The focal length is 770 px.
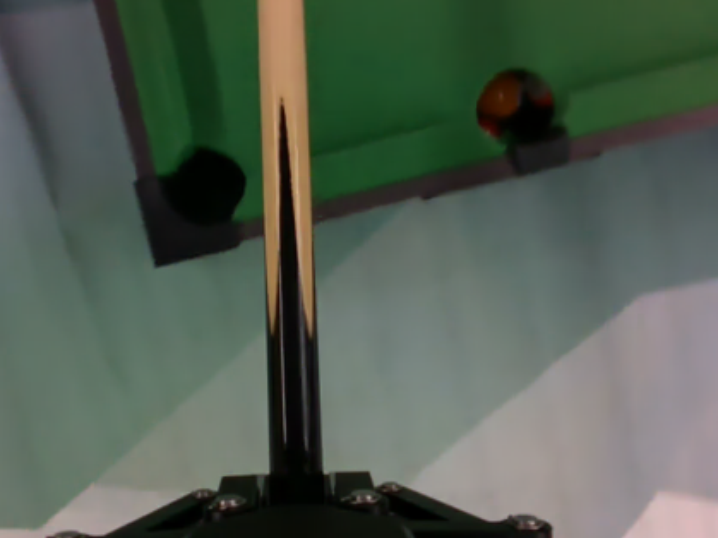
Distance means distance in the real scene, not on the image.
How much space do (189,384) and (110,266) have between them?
7.7cm

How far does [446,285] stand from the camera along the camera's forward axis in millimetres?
427

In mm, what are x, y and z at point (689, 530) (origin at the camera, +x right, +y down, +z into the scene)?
(185, 147, 448)

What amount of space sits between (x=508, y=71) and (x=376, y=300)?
13.6cm

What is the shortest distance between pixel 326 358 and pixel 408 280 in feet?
0.205

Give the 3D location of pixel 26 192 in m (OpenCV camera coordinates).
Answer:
(-0.177, -0.041, 0.402)

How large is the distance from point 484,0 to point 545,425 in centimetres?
22.7

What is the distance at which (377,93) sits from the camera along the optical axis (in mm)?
361

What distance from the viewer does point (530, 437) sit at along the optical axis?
437 millimetres

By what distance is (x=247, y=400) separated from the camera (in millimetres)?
421

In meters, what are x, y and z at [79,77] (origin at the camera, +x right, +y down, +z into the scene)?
(-0.147, -0.100, 0.401)

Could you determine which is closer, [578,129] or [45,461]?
[578,129]

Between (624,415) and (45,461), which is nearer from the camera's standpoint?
(45,461)

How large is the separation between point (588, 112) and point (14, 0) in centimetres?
29.1

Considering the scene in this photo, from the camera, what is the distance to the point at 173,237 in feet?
1.107

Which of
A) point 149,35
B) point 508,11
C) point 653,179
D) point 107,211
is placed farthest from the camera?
point 653,179

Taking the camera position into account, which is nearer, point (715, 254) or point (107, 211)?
point (107, 211)

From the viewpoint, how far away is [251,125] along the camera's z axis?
35.6 cm

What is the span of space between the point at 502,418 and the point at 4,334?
27.7 centimetres

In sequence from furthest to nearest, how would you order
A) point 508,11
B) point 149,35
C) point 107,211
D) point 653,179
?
point 653,179 > point 107,211 > point 508,11 > point 149,35

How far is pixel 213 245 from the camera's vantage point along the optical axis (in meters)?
0.340

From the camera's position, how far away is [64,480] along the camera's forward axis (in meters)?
0.414

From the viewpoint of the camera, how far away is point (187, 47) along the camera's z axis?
350 millimetres
